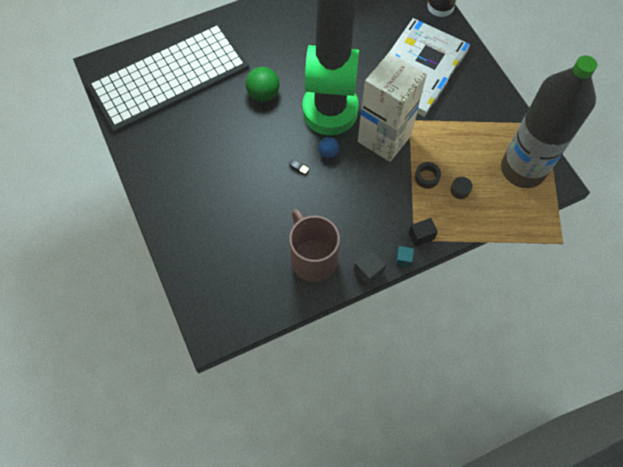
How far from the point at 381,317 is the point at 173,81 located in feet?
3.089

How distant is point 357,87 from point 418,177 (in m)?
0.242

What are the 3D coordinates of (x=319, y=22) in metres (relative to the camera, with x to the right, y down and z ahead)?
(0.013, -0.347, 1.071)

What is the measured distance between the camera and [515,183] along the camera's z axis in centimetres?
122.0

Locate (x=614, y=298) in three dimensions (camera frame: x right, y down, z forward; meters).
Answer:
(0.892, 0.192, 1.921)

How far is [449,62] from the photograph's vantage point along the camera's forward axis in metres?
1.315

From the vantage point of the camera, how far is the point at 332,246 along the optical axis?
1158mm

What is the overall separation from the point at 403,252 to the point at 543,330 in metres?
0.929

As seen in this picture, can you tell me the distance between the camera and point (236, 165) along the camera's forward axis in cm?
124.5

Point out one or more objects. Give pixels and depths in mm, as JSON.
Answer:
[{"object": "USB stick", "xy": [297, 166], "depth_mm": 1231}]

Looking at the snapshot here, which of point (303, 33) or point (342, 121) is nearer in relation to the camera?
point (342, 121)

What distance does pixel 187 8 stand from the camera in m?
2.363

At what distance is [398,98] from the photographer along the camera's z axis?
1.071 metres

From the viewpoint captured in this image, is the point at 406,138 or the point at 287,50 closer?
the point at 406,138

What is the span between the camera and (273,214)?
1.203 m

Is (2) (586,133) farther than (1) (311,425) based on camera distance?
Yes

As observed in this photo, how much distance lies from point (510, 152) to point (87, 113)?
1.516m

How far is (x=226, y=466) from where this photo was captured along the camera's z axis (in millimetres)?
1736
